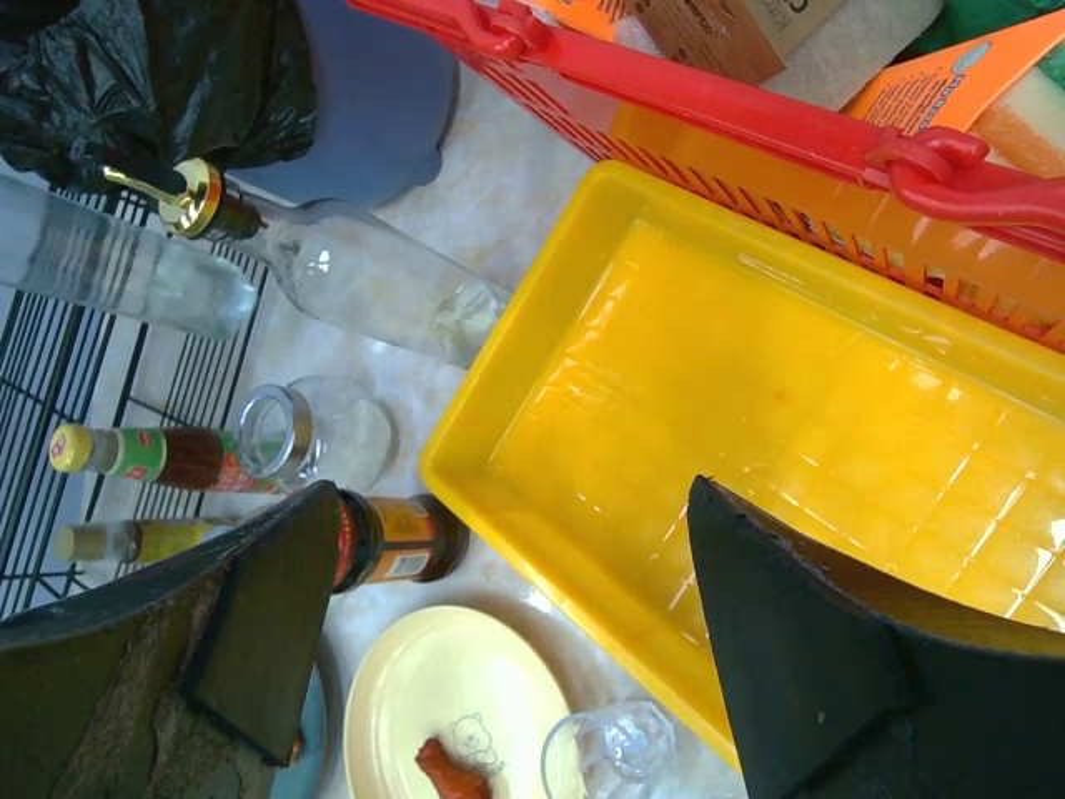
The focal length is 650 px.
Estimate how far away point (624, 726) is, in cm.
40.5
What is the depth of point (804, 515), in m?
0.380
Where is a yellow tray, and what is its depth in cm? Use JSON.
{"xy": [678, 342], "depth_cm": 43.5}
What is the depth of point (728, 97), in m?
0.196
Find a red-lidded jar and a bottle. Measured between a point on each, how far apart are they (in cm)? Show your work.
Red-lidded jar: at (393, 540), depth ≈ 42.0 cm
Bottle: at (193, 458), depth ≈ 51.0 cm
Difference across the image ≈ 18.3 cm
Depth difference = 51.0 − 42.0 = 9.0 cm
Straight-line distance = √(difference across the image² + depth difference²) = √(18.3² + 9.0²) = 20.4 cm
